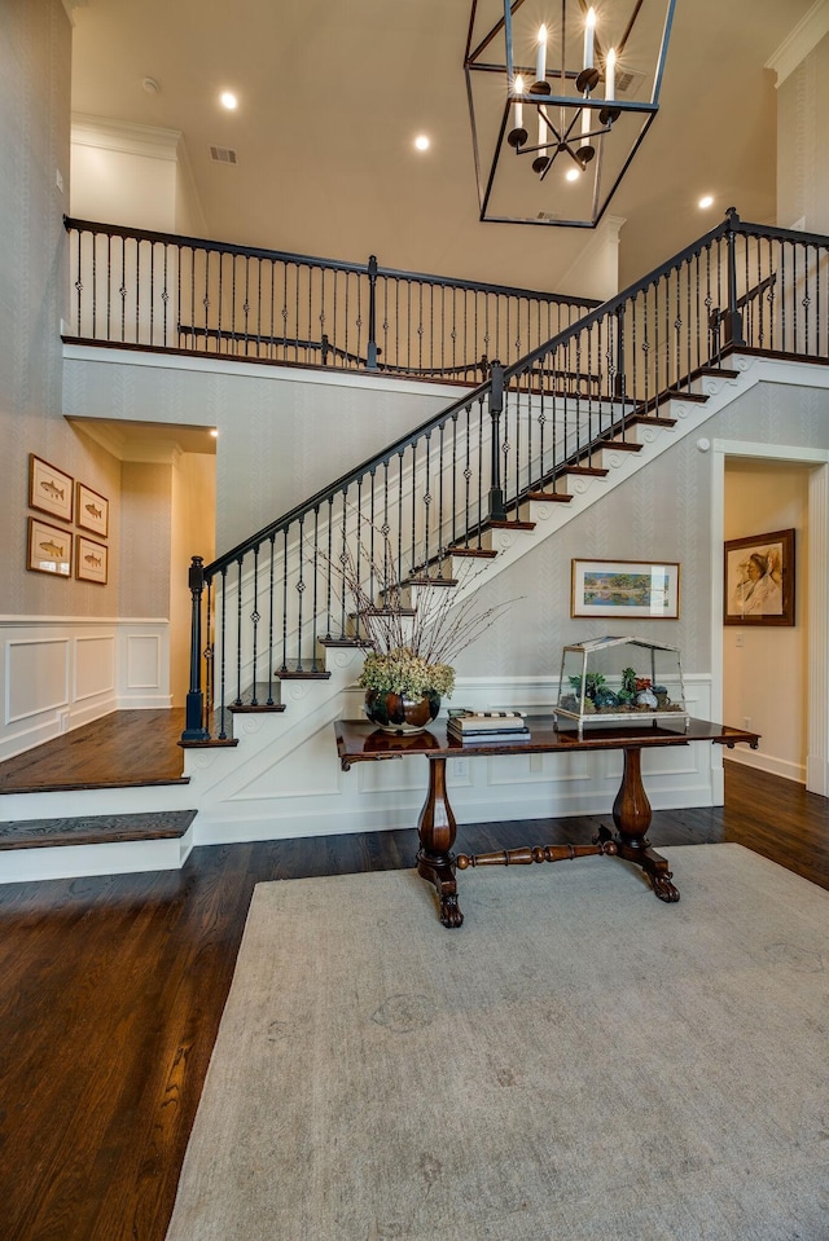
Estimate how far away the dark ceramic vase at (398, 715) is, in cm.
248.6
